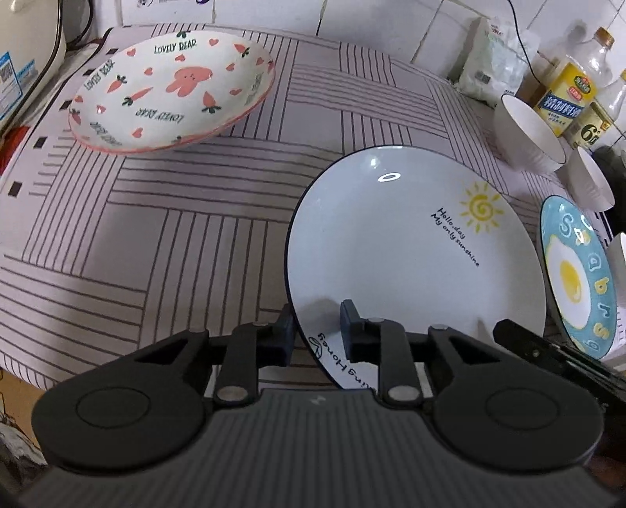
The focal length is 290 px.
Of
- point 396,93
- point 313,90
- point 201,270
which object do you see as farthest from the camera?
point 396,93

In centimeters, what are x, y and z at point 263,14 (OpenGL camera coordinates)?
(-6.9, 31.2, -30.2)

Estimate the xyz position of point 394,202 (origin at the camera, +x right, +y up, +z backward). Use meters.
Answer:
(0.056, 0.030, -0.201)

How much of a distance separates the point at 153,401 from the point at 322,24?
0.435 meters

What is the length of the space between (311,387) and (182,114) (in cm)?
23.3

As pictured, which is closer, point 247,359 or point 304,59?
point 247,359

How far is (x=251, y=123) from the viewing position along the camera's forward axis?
233 millimetres

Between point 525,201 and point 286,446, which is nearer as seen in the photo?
point 286,446

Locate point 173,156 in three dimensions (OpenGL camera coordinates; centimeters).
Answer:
(-11.0, 6.9, -20.4)

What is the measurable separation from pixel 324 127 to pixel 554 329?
0.294 meters

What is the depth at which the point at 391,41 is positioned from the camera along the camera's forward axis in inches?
13.28

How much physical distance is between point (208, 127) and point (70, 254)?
14.6 centimetres

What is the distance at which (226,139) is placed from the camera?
0.723ft

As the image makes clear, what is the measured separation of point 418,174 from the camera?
20.8 centimetres

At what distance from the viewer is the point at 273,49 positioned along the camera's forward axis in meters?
0.297

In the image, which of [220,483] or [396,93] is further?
[396,93]

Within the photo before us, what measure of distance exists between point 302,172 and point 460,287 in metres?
0.146

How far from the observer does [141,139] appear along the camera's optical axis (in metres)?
0.199

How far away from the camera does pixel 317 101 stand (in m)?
0.264

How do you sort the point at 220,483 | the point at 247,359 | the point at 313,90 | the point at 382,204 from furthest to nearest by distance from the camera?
the point at 313,90, the point at 382,204, the point at 247,359, the point at 220,483

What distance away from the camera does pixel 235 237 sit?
18.6cm

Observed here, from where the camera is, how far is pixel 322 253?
0.555 ft

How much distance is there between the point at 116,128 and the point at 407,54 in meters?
0.392
